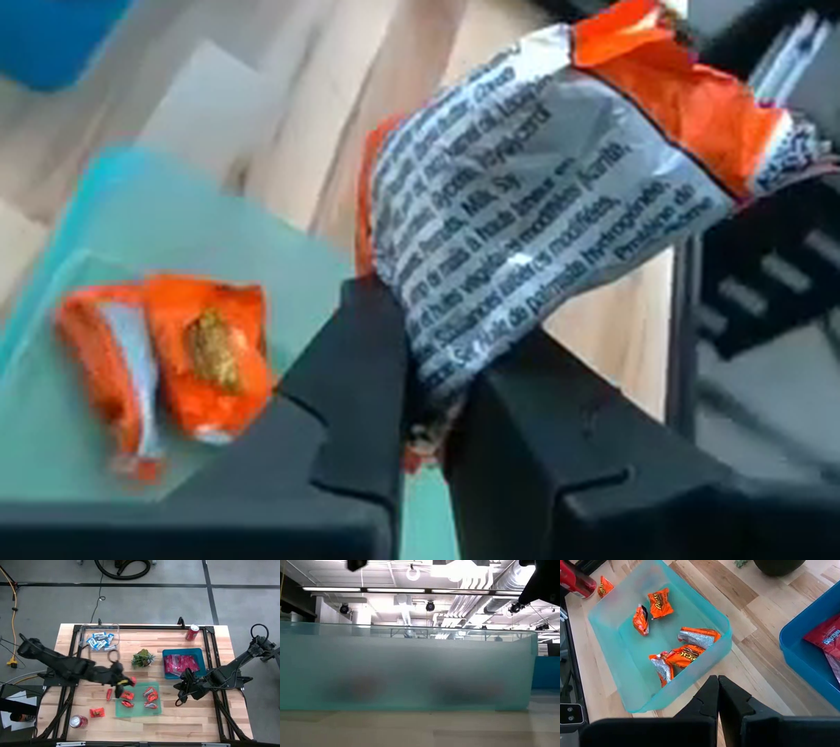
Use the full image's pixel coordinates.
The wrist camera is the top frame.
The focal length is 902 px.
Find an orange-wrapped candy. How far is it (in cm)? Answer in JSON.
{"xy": [583, 192], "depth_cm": 8.0}
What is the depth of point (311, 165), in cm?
46.0
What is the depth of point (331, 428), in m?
0.069
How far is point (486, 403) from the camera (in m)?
0.076
